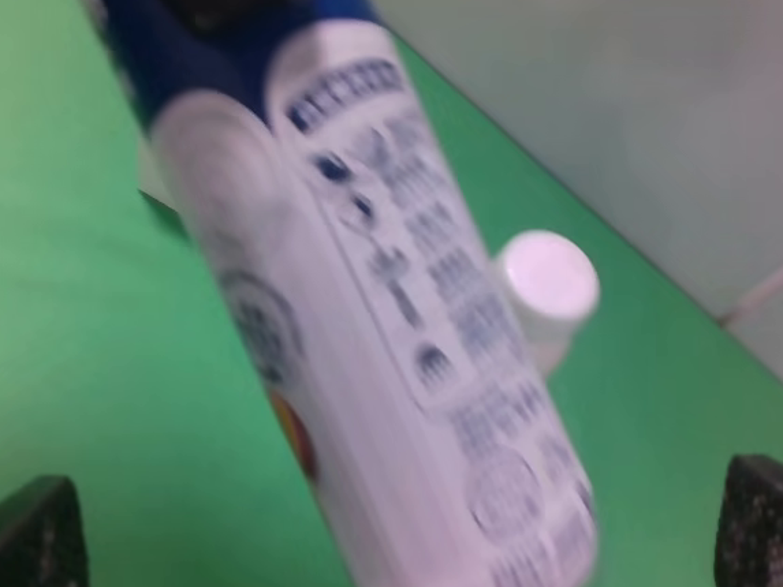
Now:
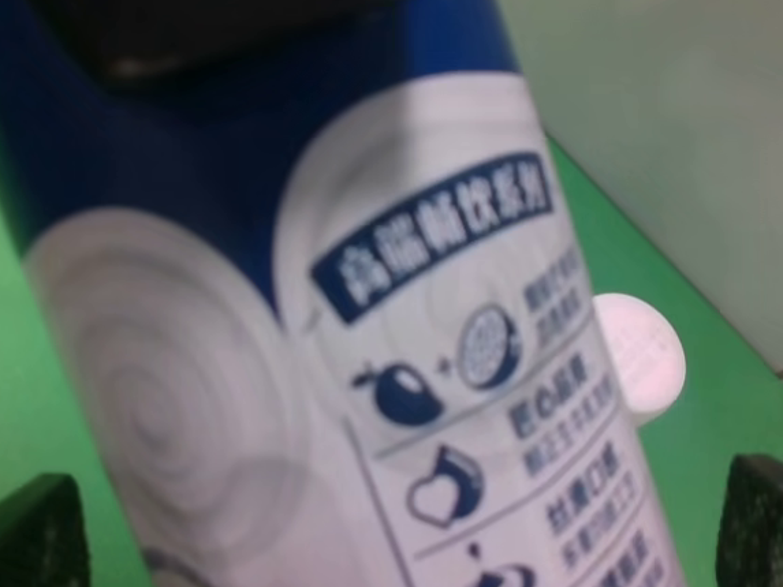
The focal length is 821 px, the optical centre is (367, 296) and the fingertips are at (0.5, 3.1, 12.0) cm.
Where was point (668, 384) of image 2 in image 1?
[580, 299]
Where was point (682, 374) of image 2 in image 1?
[595, 294]
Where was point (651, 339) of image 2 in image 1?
[567, 264]
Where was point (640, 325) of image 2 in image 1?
[559, 255]
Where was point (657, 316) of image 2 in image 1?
[576, 249]
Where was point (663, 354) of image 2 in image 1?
[577, 276]
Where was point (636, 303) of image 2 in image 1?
[555, 237]
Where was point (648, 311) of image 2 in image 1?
[566, 244]
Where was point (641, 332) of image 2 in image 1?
[560, 260]
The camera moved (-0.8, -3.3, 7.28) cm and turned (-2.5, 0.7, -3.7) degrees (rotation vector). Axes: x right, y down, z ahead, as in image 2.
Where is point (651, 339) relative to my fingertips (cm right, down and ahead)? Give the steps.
In image 1: (567, 264)
Lens distortion: small
With the camera's turn undone = (567, 264) rotated by (2.5, -0.7, 3.7) degrees = (560, 241)
Disparity in y = 241 - 339 = -98 px
Pixels from centre = 241 - 296 = -55 px
Depth = (focal length · move down - pixels from centre · move ahead) / disparity = (821 · (-3.3) - (-55) · 7.28) / (-98) = (-2709.3 - (-400.4)) / (-98) = -2308.9 / (-98) = 23.6 cm
Right of the camera = (x - centre x) · depth / focal length = (651 - 367) · 23.6 / 821 = 8.2 cm
Down from the camera = (y - centre y) · depth / focal length = (339 - 296) · 23.6 / 821 = 1.2 cm
From the fingertips = (right, down, depth) - fingertips = (8.2, 1.2, 23.6) - (0.5, 3.1, 12.0) = (7.7, -1.9, 11.6) cm
Would closing now pinch that exact spot? no
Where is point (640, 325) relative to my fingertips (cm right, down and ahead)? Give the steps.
In image 1: (559, 255)
Lens distortion: small
With the camera's turn undone = (559, 255) rotated by (2.5, -0.7, 3.7) degrees = (552, 231)
Disparity in y = 231 - 325 = -94 px
Pixels from centre = 231 - 296 = -65 px
Depth = (focal length · move down - pixels from centre · move ahead) / disparity = (821 · (-3.3) - (-65) · 7.28) / (-94) = (-2709.3 - (-473.2)) / (-94) = -2236.1 / (-94) = 23.8 cm
Right of the camera = (x - centre x) · depth / focal length = (640 - 367) · 23.8 / 821 = 7.9 cm
Down from the camera = (y - centre y) · depth / focal length = (325 - 296) · 23.8 / 821 = 0.8 cm
From the fingertips = (right, down, depth) - fingertips = (7.9, 0.8, 23.8) - (0.5, 3.1, 12.0) = (7.4, -2.3, 11.8) cm
Would closing now pinch that exact spot? no
